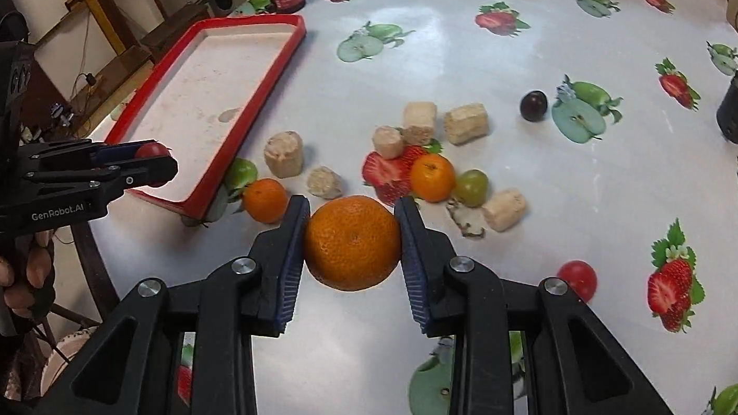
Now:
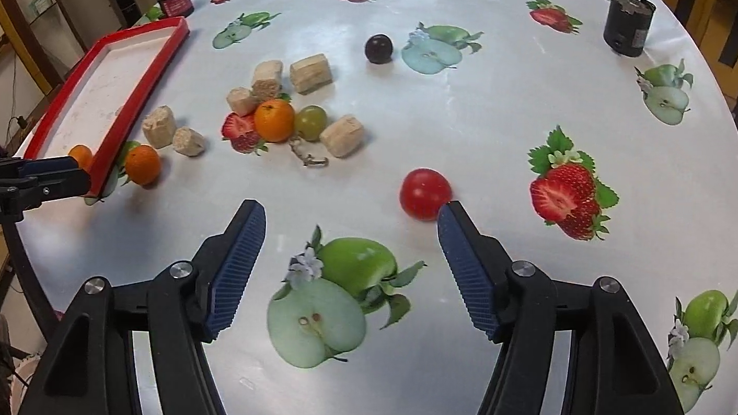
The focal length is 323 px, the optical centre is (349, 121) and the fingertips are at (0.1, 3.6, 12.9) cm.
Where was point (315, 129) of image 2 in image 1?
[476, 197]
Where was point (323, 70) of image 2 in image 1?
[481, 124]
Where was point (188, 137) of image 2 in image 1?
[329, 181]
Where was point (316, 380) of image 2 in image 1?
out of view
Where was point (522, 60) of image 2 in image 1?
[654, 138]
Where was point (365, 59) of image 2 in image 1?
[518, 113]
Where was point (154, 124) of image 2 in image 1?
[281, 153]
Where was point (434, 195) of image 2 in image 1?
[584, 288]
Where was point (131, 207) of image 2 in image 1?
[245, 242]
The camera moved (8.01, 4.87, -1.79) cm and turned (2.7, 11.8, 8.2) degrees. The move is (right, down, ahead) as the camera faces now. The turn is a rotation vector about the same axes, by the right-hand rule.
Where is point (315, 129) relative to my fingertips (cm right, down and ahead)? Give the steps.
Match in image 1: (476, 197)
Lens distortion: too large to triangulate
Depth by eye ≈ 24.4 cm
Right of the camera = (x − centre x) × depth ÷ focal length = (315 − 349) × 24.4 ÷ 323 = -2.6 cm
Down from the camera = (y − centre y) × depth ÷ focal length = (129 − 121) × 24.4 ÷ 323 = 0.6 cm
From the fingertips = (right, down, depth) − fingertips = (-2.6, 0.6, 24.4) − (0.1, 3.6, 12.9) = (-2.7, -3.0, 11.5) cm
Between the fingers? no
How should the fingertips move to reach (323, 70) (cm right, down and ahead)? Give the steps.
Match in image 1: (481, 124)
Lens distortion: too large to triangulate
Depth by eye ≈ 28.9 cm
Right of the camera = (x − centre x) × depth ÷ focal length = (323 − 349) × 28.9 ÷ 323 = -2.3 cm
Down from the camera = (y − centre y) × depth ÷ focal length = (70 − 121) × 28.9 ÷ 323 = -4.6 cm
From the fingertips = (right, down, depth) − fingertips = (-2.3, -4.6, 28.9) − (0.1, 3.6, 12.9) = (-2.4, -8.2, 16.0) cm
Between the fingers? no
